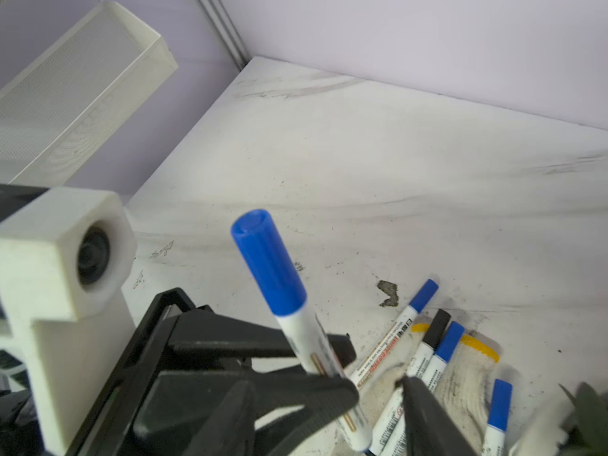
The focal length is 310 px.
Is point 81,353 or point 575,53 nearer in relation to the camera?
point 81,353

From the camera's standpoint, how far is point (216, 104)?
2.172 feet

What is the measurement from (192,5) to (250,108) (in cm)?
22.2

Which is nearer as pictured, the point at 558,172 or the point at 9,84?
the point at 558,172

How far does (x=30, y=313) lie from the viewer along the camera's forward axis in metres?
0.094

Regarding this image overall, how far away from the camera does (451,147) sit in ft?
1.264

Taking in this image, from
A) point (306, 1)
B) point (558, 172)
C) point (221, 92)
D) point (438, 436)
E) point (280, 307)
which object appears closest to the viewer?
point (438, 436)

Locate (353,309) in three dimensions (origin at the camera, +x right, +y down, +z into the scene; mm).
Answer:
(57, 86, 348)

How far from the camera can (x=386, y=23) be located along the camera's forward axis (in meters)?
0.402

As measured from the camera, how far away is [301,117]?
0.532 m

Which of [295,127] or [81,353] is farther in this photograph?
[295,127]

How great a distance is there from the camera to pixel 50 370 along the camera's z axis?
105mm

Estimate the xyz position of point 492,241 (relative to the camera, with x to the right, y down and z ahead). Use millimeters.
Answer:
(202, 13, 317)

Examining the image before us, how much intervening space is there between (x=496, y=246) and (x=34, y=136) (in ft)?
2.139

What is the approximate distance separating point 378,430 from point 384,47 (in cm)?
44.6

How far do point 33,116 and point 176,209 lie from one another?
0.765 ft

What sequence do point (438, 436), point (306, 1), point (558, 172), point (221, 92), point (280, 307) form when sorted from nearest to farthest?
1. point (438, 436)
2. point (280, 307)
3. point (558, 172)
4. point (306, 1)
5. point (221, 92)

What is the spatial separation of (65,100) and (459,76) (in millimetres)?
584

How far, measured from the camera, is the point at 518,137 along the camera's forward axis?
1.158 feet

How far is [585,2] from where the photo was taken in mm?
249

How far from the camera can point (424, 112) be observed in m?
0.427

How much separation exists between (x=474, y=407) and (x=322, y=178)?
310mm

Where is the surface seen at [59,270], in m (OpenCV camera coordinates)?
(-0.066, 0.011, 0.089)
